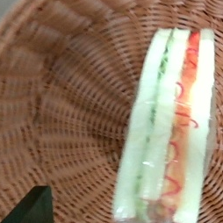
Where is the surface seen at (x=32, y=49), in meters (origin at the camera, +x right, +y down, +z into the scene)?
(-0.061, -0.049, 0.283)

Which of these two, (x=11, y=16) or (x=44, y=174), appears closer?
(x=11, y=16)

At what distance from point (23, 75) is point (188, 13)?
0.144 m

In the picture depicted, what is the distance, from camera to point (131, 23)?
285mm

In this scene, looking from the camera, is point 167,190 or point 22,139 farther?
point 22,139

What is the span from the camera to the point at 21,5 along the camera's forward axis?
254mm

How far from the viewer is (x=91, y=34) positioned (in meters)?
0.292

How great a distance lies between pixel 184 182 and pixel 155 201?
0.064ft

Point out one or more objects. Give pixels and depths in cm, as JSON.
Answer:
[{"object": "basket", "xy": [38, 69], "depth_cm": 29.9}, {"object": "sandwich", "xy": [170, 131], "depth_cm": 20.7}]

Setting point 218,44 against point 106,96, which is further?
point 106,96

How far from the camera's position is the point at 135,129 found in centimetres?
21.2

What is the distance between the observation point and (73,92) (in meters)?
0.304

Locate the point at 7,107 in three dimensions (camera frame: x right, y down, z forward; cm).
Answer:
(-8.1, -0.4, 29.4)

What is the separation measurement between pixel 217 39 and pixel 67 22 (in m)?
0.122

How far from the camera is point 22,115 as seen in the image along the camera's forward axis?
306 mm

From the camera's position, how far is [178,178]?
19.3cm

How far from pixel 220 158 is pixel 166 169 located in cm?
11.2

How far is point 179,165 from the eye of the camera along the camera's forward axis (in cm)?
19.6
